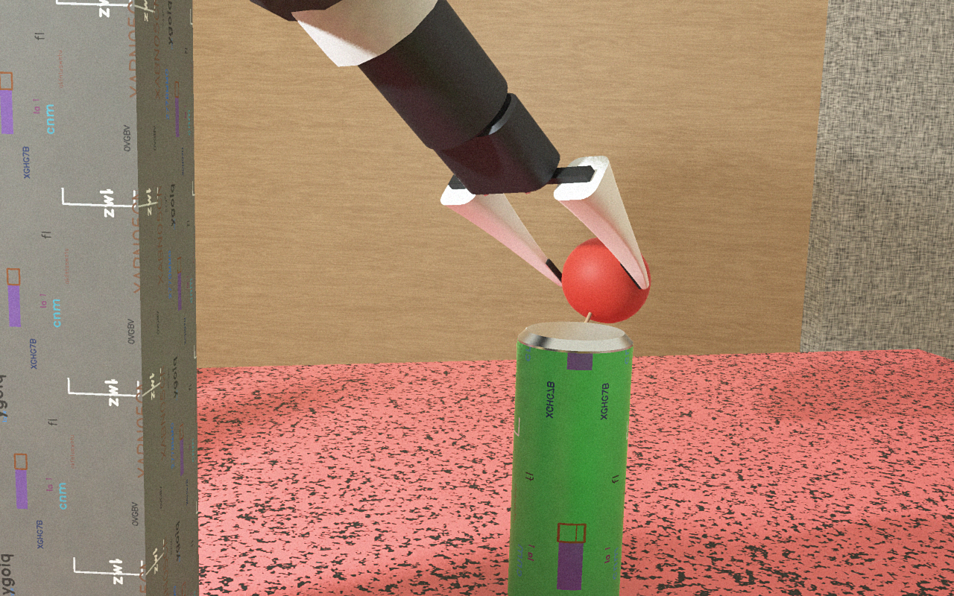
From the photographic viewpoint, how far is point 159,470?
1.068 ft

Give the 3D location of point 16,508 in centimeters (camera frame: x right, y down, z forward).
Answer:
(-13.7, 6.3, 31.5)

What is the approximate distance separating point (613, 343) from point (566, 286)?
24.0cm

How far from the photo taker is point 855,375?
1017mm

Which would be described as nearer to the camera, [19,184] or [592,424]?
[19,184]

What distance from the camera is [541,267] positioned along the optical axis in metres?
0.72

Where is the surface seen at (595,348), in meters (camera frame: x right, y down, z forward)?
(0.052, 0.022, 0.462)

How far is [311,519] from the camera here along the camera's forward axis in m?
0.61

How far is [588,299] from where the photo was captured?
69.4 cm

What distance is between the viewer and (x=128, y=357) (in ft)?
1.00

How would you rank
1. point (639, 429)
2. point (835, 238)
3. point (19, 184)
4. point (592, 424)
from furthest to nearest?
point (835, 238)
point (639, 429)
point (592, 424)
point (19, 184)

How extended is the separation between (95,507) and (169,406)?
0.04m

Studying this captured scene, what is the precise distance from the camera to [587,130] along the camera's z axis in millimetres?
2852

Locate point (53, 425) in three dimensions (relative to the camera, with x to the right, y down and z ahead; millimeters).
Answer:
(-124, 37, 310)

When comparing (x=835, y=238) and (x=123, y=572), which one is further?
(x=835, y=238)

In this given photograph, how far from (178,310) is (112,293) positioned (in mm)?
37

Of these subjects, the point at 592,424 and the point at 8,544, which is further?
the point at 592,424

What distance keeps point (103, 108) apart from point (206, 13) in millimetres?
2821

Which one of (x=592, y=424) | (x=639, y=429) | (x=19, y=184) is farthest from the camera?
(x=639, y=429)

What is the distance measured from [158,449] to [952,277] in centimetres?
153.6

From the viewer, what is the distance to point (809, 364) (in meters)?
1.06

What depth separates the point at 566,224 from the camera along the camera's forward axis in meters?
2.90

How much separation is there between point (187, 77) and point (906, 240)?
4.755 ft
